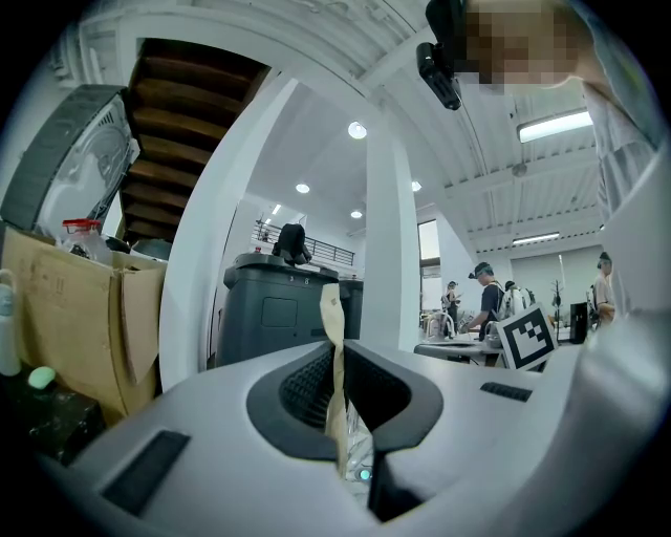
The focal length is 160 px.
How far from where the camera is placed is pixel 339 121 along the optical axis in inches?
137.61

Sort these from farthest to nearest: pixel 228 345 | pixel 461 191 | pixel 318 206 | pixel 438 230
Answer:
pixel 318 206
pixel 438 230
pixel 461 191
pixel 228 345

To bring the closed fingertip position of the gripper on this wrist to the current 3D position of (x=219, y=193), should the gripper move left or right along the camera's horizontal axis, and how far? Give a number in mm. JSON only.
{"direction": "left", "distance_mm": 434}

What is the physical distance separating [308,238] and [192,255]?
259.39 inches

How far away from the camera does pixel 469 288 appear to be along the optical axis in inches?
172.08

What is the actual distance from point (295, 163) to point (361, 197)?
311.6cm

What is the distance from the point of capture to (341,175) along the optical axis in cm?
554.4

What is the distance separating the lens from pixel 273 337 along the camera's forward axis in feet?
1.986

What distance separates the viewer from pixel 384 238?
83.0cm

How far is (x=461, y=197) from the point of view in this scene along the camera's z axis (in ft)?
6.489

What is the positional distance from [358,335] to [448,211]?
265.5cm

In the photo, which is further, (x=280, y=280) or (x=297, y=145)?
(x=297, y=145)

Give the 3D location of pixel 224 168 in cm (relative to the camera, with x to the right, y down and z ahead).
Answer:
(-43.2, -36.9, 47.8)

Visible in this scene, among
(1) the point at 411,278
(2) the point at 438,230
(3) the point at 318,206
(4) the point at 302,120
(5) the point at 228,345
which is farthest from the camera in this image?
(3) the point at 318,206

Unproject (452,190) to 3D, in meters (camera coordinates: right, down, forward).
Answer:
(1.792, -1.155, 2.021)

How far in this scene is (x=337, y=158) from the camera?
4.821m

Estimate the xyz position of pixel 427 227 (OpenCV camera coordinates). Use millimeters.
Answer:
(3817, -1587, 6123)

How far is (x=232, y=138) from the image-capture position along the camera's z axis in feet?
1.621

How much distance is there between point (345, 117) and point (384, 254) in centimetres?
468.1

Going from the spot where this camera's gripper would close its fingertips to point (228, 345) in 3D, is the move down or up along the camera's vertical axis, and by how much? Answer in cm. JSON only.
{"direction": "down", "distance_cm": 29.0}

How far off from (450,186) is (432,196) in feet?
1.258

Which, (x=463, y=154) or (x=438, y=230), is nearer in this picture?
(x=463, y=154)

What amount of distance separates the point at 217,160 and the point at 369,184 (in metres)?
0.899

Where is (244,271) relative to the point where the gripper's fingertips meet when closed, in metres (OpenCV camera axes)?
(-0.398, -0.025, 0.503)

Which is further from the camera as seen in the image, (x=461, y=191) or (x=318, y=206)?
(x=318, y=206)

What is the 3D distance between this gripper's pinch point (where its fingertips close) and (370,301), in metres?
0.743

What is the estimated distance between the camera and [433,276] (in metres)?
5.589
